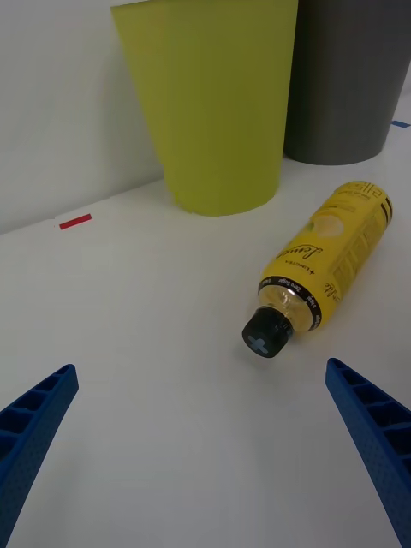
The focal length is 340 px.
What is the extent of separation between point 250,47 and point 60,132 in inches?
10.96

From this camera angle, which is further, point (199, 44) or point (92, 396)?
point (199, 44)

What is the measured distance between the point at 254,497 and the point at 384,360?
0.137 metres

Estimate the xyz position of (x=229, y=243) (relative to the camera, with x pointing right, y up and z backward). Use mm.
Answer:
(29, 37, -389)

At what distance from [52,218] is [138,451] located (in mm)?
387

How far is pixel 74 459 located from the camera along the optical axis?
0.747ft

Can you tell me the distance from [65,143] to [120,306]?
0.891ft

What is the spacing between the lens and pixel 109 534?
0.630ft

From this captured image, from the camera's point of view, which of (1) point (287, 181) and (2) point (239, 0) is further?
(1) point (287, 181)

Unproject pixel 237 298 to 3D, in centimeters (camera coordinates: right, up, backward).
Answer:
(3.2, -2.2, -32.0)

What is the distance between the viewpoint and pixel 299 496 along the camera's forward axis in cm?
19.2

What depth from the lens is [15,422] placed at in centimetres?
11.4

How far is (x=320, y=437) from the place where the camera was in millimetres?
215

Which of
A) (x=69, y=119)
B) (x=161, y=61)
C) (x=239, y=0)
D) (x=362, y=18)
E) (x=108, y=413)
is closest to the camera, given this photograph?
(x=108, y=413)

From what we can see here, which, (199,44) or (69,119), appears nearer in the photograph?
(199,44)

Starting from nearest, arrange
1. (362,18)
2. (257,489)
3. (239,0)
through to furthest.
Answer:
1. (257,489)
2. (239,0)
3. (362,18)

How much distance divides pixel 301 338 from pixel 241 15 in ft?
0.919

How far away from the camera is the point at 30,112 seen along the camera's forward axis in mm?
426

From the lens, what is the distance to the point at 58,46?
404 millimetres

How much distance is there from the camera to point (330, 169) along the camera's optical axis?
0.494 metres

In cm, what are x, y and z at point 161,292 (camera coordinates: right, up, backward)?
(-4.3, -1.7, -34.2)

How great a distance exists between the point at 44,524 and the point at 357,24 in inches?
21.06

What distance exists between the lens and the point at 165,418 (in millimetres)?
241
